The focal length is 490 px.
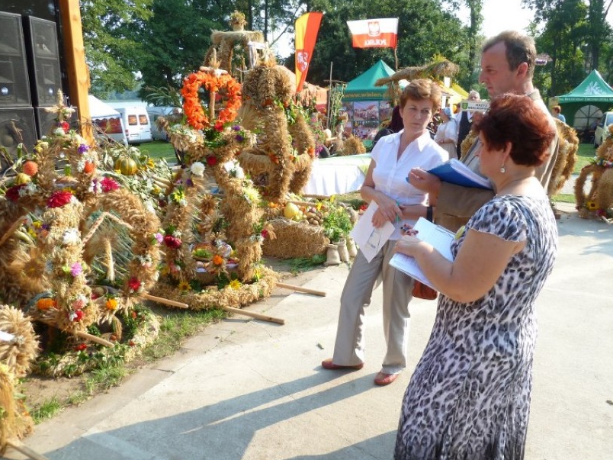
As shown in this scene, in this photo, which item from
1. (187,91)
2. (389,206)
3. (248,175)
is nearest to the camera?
(389,206)

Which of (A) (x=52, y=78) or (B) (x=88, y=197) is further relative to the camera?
(A) (x=52, y=78)

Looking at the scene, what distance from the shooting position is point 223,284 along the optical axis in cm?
475

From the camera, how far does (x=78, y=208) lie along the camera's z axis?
10.9 ft

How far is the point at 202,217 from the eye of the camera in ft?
17.9

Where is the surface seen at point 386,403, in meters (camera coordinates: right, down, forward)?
(0.49, 1.07, 3.04)

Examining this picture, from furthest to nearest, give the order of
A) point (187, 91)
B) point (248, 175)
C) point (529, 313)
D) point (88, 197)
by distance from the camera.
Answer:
point (248, 175) → point (187, 91) → point (88, 197) → point (529, 313)

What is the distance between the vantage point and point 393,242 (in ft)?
9.84

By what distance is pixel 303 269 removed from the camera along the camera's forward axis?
581 cm

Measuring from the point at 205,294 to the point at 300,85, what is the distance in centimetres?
639

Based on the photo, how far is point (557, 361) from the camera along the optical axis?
11.9 feet

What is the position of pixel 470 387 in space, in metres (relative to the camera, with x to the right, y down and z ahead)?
(0.59, 0.57, 1.78)

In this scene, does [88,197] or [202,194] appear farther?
[202,194]

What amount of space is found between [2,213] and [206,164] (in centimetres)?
171

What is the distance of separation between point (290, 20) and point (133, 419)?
111 ft

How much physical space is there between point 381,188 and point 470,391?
154 cm

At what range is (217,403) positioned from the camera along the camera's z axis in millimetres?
3045

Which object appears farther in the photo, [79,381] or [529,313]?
[79,381]

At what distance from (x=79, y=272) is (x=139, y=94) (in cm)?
2595

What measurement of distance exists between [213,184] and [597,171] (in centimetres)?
666

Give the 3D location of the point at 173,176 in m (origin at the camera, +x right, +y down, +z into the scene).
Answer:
(-1.23, -0.50, 4.58)

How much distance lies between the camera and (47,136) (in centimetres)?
348

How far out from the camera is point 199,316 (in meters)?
4.32
